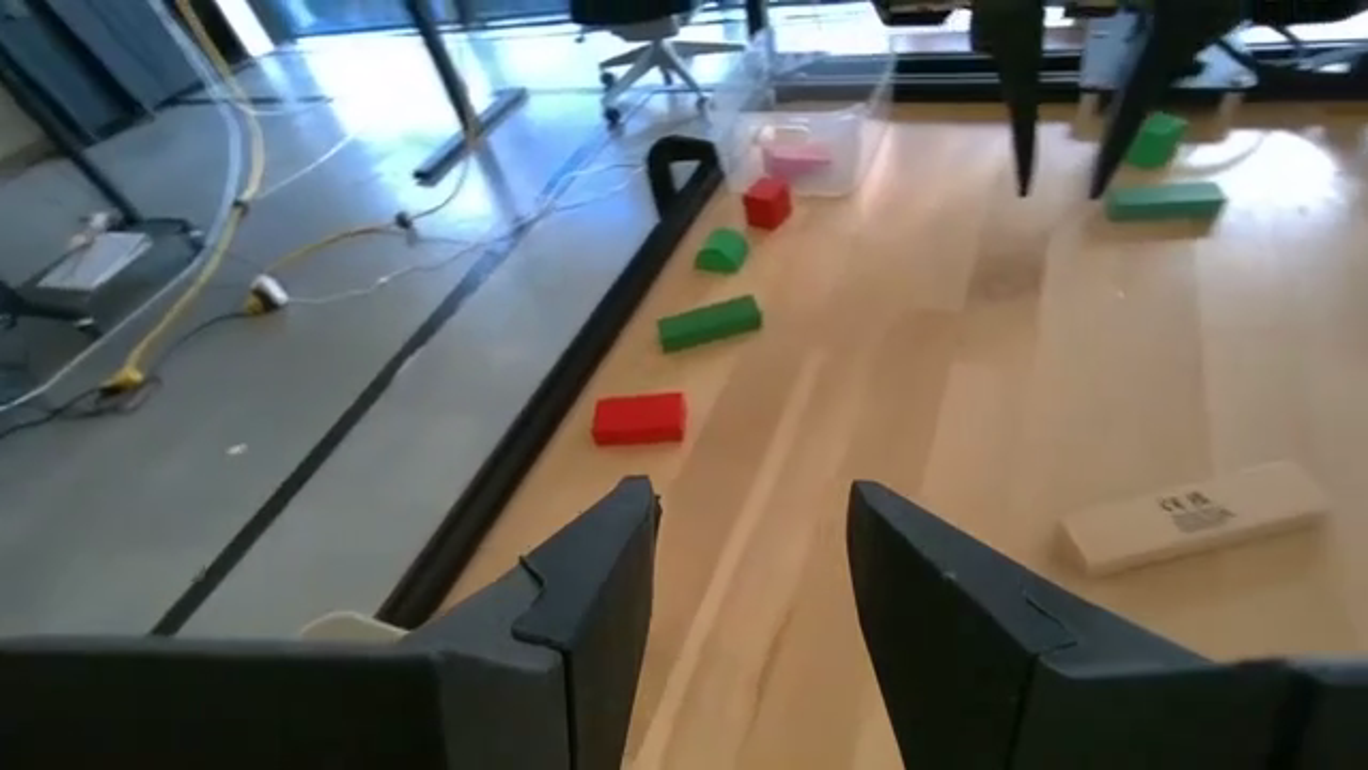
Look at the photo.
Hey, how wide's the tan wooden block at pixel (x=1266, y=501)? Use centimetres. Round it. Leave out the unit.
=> 3
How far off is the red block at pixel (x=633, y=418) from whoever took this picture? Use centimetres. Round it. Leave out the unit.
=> 46
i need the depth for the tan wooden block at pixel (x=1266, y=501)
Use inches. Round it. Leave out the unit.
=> 13
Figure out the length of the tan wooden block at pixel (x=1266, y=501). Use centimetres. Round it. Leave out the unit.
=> 12
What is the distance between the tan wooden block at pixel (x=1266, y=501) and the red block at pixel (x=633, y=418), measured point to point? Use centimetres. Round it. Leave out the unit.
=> 34
